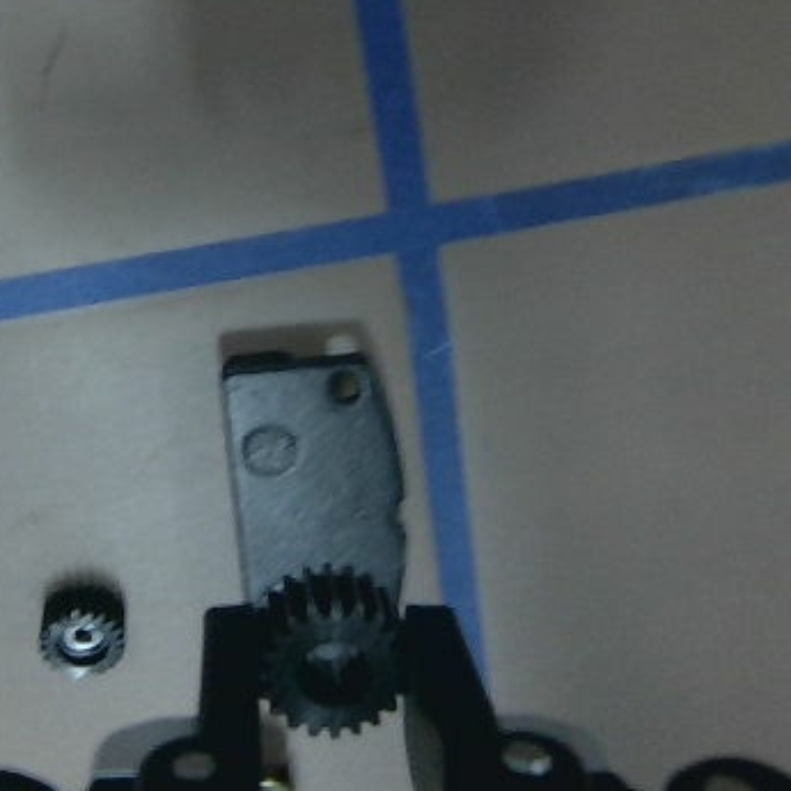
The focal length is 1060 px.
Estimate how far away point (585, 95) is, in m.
0.233
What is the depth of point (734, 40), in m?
0.231
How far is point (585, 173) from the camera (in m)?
0.240
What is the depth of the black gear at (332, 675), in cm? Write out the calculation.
True span ≈ 2.4 cm
Edge pixels: (332, 572), (332, 734)
Span in the image = 734 - 572 = 162 px
Distance from the camera = focal length * true span / span in the image = 1060 * 2.4 / 162 = 15.7 cm
